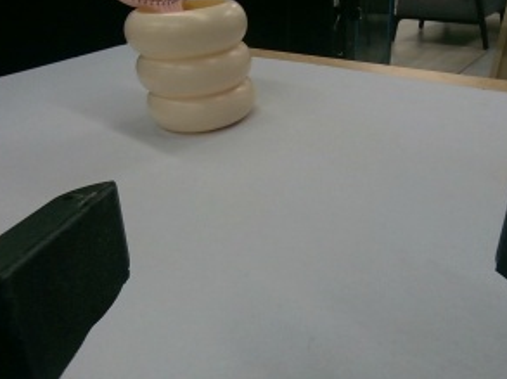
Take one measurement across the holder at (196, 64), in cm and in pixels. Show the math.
Real size ≈ 9.5 cm
Opposite edges: (137, 70), (249, 57)
Size in the image = sqrt((249 - 137)^2 + (70 - 57)^2) = 113 px
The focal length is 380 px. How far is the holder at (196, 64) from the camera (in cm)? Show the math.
Depth = focal length * real size / size in the image = 380 * 9.5 / 113 = 31.9 cm
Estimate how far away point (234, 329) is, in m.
0.17
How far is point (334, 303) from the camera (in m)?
0.17
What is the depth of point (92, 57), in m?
0.63
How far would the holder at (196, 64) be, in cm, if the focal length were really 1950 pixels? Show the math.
Depth = focal length * real size / size in the image = 1950 * 9.5 / 113 = 163.9 cm
